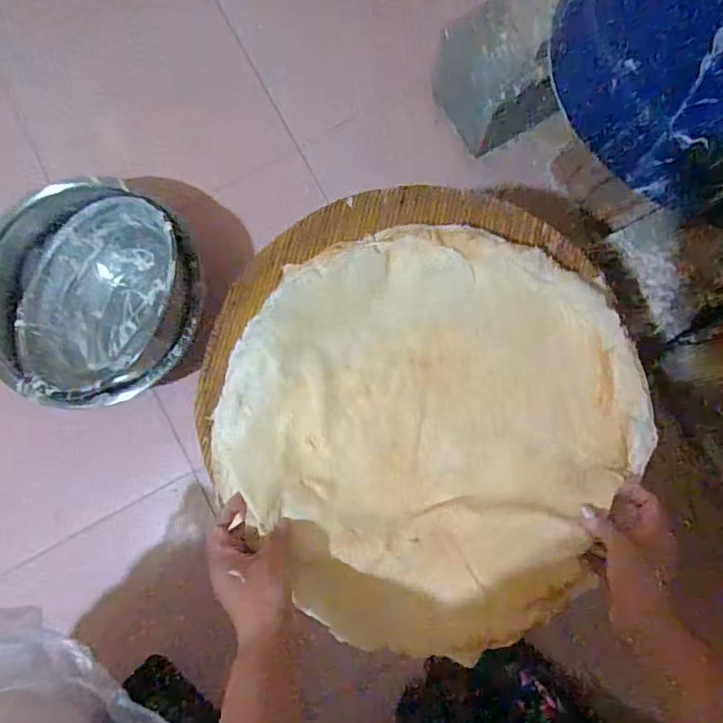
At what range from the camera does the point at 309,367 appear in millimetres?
573

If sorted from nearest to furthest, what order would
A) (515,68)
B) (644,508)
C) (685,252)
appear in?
1. (644,508)
2. (685,252)
3. (515,68)

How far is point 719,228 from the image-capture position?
771 mm

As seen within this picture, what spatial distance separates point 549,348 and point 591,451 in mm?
115

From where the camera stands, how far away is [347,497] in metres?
0.56

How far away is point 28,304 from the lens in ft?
3.32

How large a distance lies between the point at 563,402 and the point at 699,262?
17.20 inches

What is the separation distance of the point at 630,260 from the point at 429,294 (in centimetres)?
49.1

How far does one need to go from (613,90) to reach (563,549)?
0.61 meters

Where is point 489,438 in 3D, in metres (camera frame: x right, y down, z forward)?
(0.138, 0.083, 0.574)

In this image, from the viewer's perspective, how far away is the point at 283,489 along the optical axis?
55.0 cm

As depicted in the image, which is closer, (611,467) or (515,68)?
(611,467)

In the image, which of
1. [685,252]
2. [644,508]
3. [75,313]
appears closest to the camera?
[644,508]

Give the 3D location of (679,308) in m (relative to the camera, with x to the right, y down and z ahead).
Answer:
(0.520, -0.086, 0.872)

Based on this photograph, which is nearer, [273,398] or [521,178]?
[273,398]

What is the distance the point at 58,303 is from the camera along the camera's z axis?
1.05 metres

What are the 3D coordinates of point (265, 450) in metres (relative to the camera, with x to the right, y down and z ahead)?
(-0.100, 0.093, 0.556)

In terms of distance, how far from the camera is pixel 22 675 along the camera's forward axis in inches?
24.18

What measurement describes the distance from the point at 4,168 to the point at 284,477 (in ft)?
3.50

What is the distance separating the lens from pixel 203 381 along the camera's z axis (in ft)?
1.98

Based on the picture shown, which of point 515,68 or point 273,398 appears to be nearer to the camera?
point 273,398

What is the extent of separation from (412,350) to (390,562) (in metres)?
0.22

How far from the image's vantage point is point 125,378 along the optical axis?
0.96m
